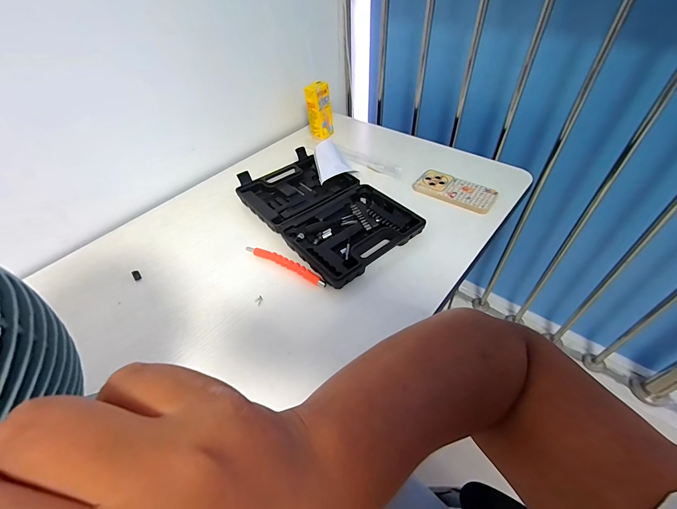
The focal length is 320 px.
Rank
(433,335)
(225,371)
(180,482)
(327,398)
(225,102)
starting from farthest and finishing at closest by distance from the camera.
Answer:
1. (225,102)
2. (225,371)
3. (433,335)
4. (327,398)
5. (180,482)

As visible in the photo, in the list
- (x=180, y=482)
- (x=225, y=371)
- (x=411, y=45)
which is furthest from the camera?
(x=411, y=45)

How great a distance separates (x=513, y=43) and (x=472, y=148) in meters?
0.25

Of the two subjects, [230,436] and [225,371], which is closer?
[230,436]

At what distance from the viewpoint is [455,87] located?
87.2 cm

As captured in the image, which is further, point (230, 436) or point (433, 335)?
point (433, 335)

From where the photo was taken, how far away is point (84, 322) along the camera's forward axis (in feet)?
1.53

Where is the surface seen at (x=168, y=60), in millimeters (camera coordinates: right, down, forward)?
(-355, -403, 659)

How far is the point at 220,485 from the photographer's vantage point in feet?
0.28

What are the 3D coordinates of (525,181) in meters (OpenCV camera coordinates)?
(0.399, -0.157, 0.676)

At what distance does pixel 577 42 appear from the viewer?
0.65 meters

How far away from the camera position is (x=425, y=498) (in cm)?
46.5

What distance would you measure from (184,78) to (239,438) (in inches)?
31.40

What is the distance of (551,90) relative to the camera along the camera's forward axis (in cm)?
72.0

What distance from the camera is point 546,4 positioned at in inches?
24.14

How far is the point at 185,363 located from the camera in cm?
42.4

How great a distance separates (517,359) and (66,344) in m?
0.35

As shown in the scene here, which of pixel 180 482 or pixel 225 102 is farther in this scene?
pixel 225 102

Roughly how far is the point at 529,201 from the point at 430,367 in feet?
2.81

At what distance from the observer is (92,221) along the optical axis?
61.9 cm

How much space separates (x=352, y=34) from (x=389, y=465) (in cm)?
110.5

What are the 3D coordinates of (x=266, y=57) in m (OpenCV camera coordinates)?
(-0.185, -0.506, 0.812)

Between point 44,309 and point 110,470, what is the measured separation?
0.25 metres
